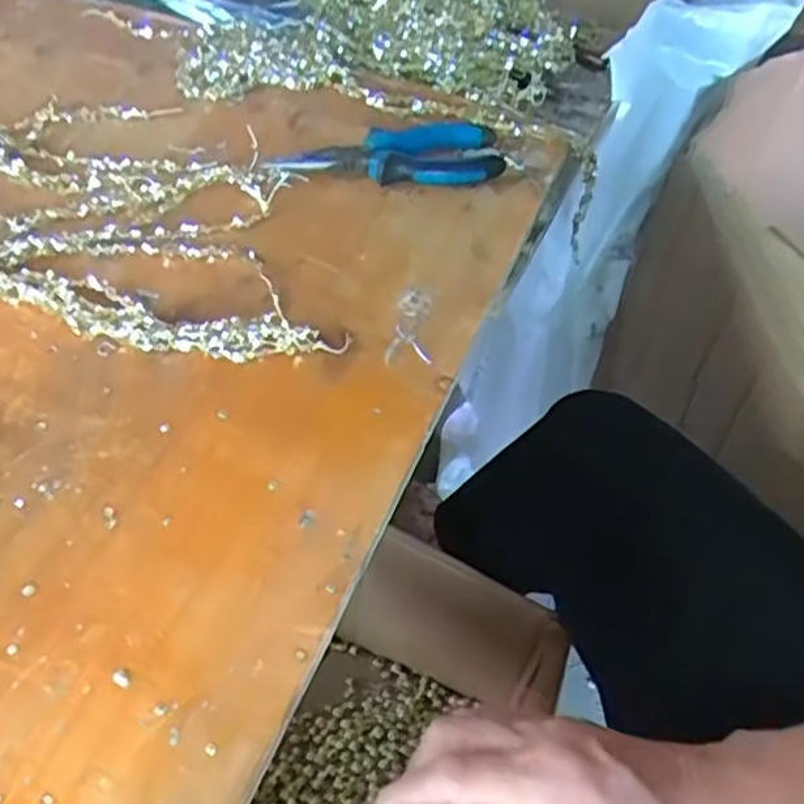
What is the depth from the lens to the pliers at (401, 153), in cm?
50.0
